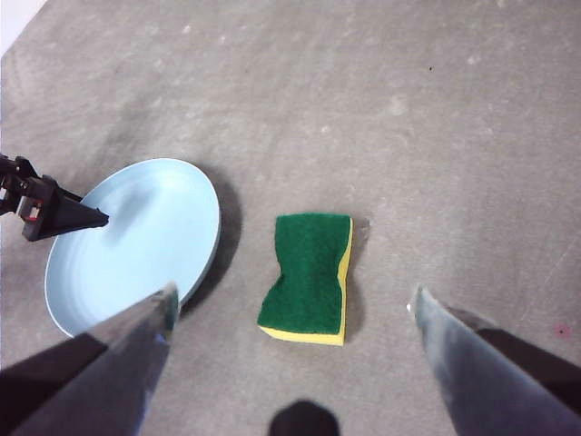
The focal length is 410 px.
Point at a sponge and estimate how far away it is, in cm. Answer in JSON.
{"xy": [309, 275], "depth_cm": 32.3}
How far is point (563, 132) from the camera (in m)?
0.343
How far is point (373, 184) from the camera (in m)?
0.382
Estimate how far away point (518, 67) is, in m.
0.388
